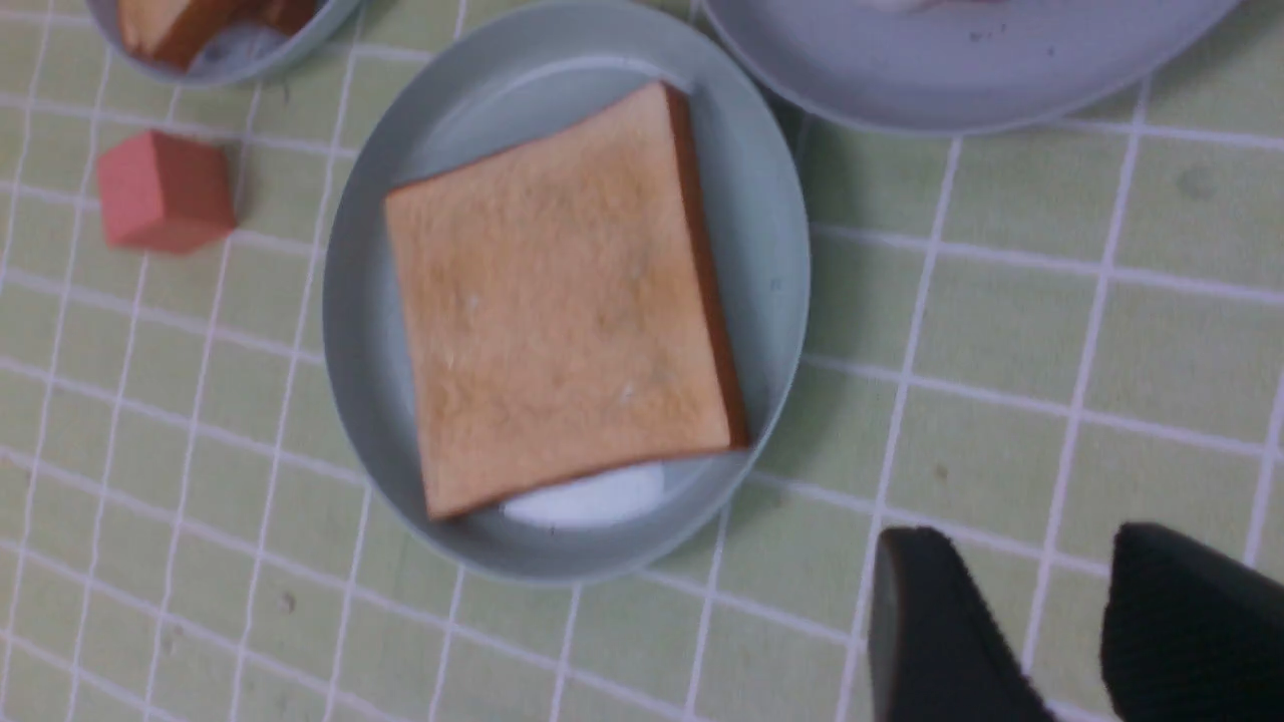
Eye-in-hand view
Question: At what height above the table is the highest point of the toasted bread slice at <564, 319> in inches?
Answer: 1.0

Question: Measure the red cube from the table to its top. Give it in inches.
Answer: 1.5

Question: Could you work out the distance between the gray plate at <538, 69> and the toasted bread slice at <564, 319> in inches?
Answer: 3.9

